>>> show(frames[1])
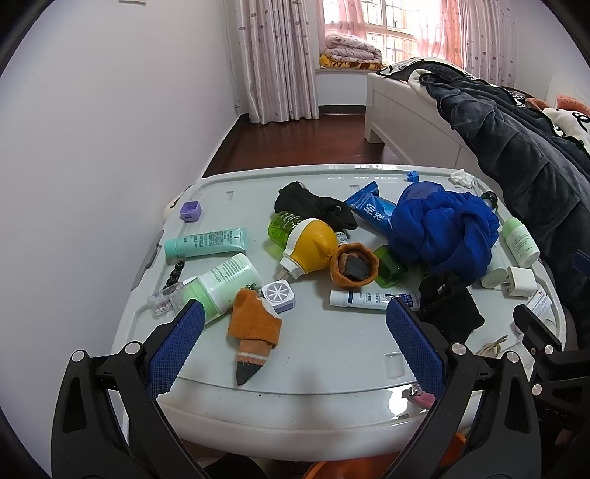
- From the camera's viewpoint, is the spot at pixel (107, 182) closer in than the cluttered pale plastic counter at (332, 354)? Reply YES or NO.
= NO.
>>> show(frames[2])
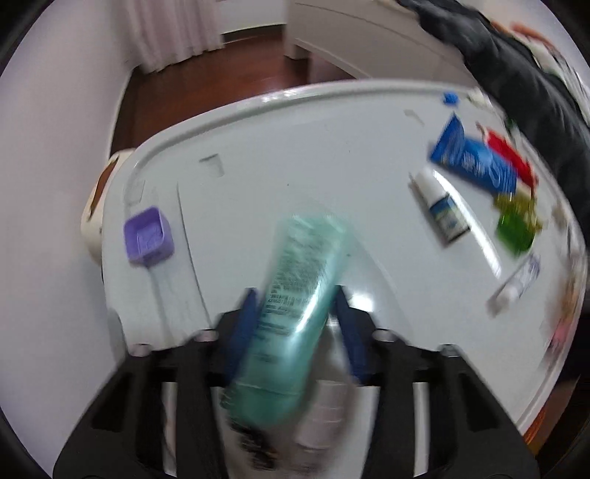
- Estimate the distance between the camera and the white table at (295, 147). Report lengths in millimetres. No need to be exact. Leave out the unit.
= 186
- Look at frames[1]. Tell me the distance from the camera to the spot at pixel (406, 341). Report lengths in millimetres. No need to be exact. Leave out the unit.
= 83
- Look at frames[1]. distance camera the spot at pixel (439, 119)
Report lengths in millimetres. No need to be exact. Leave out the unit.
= 562
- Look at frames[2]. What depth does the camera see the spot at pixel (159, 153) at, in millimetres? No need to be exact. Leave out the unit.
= 180
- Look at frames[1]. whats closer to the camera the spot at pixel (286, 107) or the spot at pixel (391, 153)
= spot at pixel (391, 153)
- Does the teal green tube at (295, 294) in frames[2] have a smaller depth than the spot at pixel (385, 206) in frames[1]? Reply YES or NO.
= YES.
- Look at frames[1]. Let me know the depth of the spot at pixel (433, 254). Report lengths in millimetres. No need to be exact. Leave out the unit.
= 200
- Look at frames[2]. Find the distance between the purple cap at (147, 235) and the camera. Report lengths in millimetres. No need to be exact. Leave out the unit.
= 128
